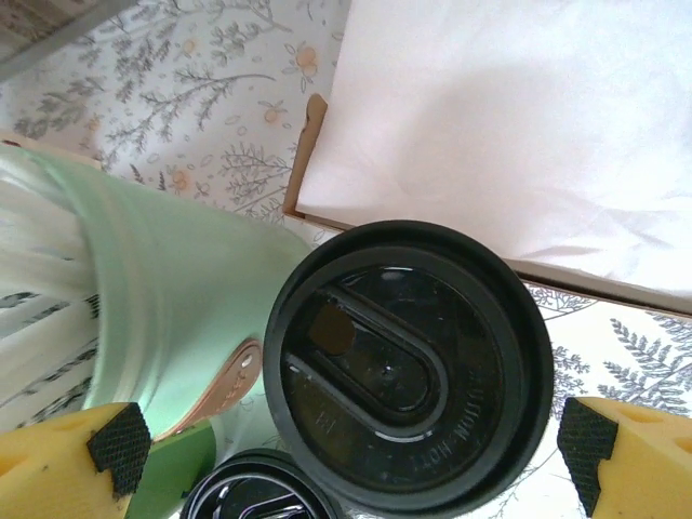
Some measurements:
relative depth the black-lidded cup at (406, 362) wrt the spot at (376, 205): -8.8 cm.
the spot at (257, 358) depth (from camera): 17.7 cm.
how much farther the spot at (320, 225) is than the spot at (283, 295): 8.0 cm.
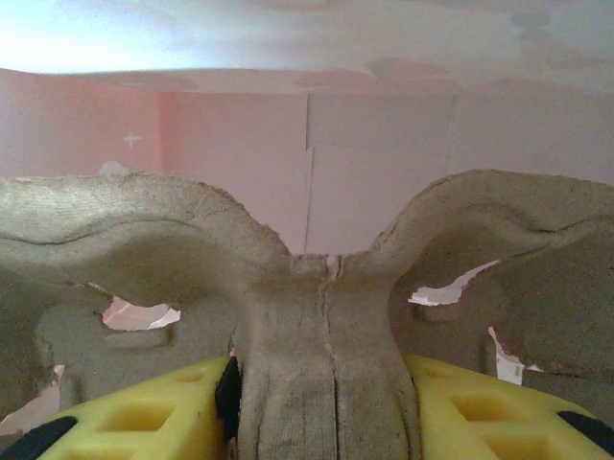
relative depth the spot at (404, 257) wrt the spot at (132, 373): -2.2 cm.
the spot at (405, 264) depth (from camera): 7.7 cm.
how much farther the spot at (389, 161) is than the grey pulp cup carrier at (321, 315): 9.6 cm.
